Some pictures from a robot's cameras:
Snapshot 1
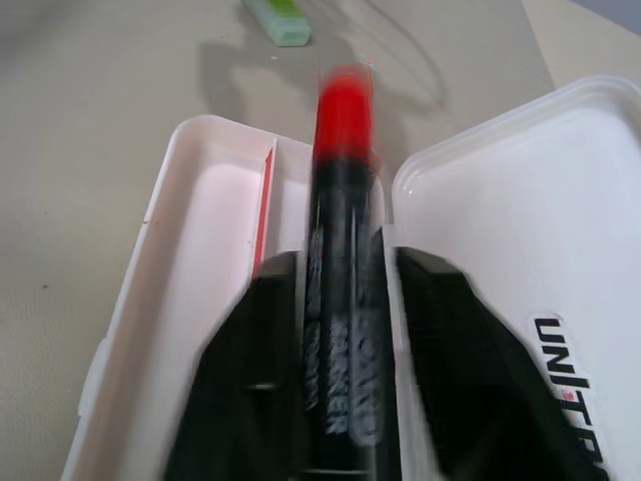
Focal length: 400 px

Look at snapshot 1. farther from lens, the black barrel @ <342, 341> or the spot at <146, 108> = spot at <146, 108>
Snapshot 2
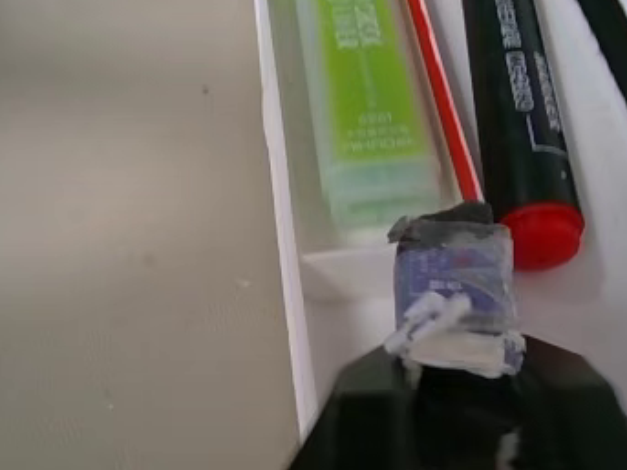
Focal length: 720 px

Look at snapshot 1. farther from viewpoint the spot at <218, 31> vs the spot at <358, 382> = spot at <218, 31>
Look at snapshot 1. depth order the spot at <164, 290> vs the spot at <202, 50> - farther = spot at <202, 50>
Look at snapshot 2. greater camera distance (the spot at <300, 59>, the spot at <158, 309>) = spot at <300, 59>
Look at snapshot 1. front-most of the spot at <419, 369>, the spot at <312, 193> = spot at <419, 369>
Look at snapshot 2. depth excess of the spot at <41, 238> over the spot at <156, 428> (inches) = 1.2
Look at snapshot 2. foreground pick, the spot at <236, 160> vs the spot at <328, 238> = spot at <328, 238>
